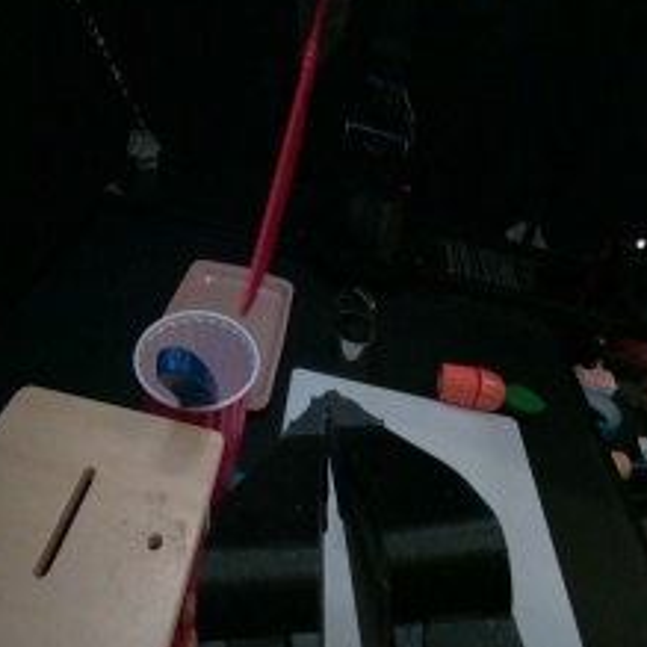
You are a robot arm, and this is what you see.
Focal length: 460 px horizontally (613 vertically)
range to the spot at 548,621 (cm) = 39.2
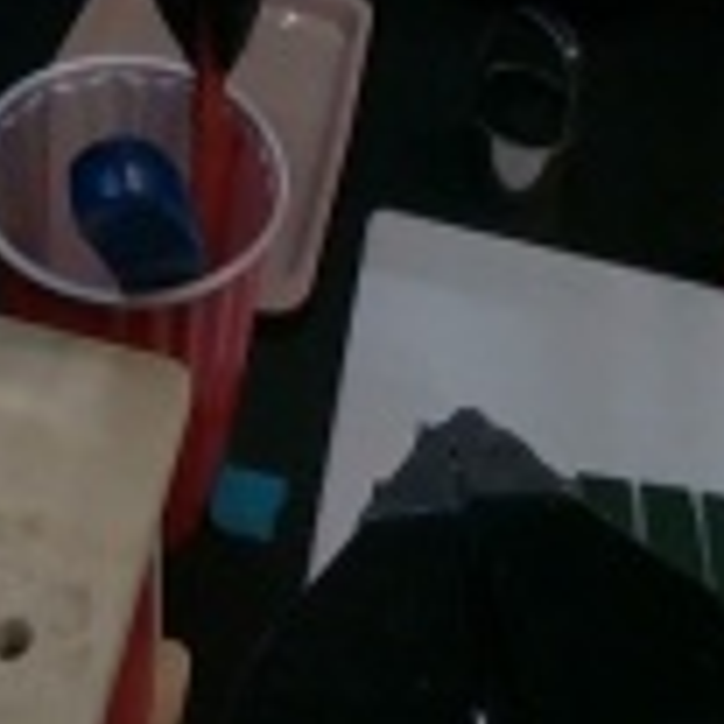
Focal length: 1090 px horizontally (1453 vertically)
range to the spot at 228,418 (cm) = 38.8
